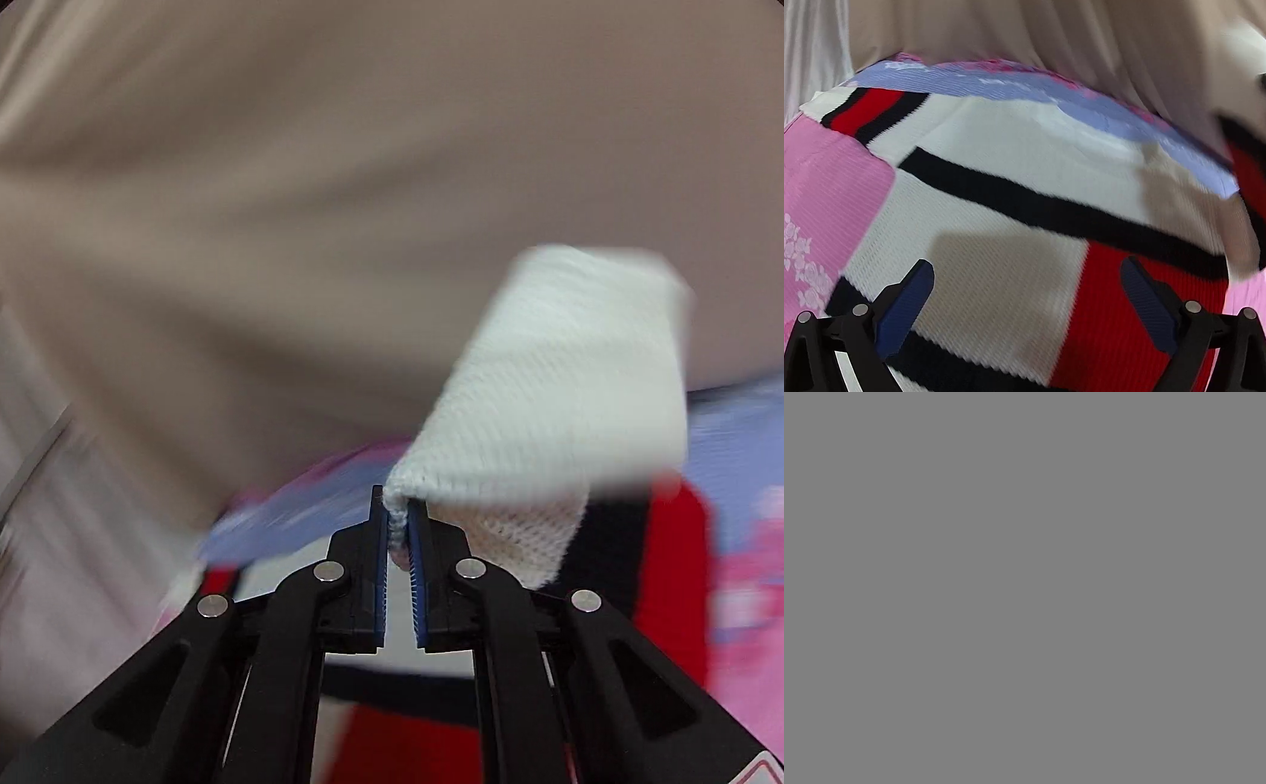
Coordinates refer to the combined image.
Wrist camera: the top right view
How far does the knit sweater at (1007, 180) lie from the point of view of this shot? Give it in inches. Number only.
10.6
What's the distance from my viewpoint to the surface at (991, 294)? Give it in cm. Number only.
19.4
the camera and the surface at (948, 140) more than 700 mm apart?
no
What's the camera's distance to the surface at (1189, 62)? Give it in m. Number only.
0.282
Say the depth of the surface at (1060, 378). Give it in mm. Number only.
154
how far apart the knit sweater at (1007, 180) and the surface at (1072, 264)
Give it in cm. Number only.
12.0
